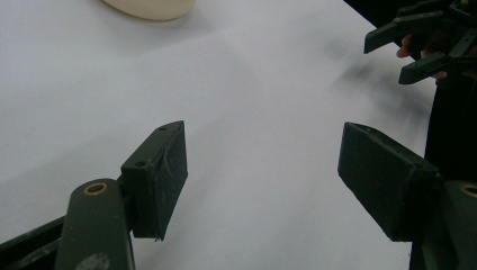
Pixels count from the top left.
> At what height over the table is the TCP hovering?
around 0.067 metres
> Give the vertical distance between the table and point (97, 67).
around 0.000 metres
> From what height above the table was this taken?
around 0.150 metres
